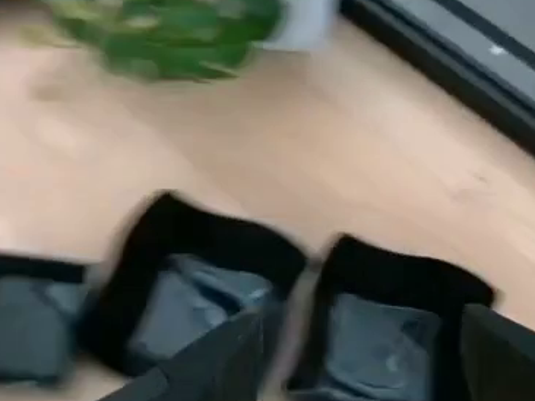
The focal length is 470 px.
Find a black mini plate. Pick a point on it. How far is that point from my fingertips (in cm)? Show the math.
Where the fingertips would meet: at (358, 325), depth: about 10.9 cm
Black mini plate: at (6, 341), depth: about 22.5 cm
Forward = object depth - fingertip depth = 22.5 - 10.9 = 11.6 cm
Right of the fingertips: about -15.7 cm
Down from the fingertips: about 2.8 cm
Distance = sqrt(forward^2 + right^2 + down^2) = sqrt(11.6^2 + (-15.7)^2 + 2.8^2) = 19.7 cm
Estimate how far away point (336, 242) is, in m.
0.234
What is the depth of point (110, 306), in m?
0.237
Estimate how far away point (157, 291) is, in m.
0.245
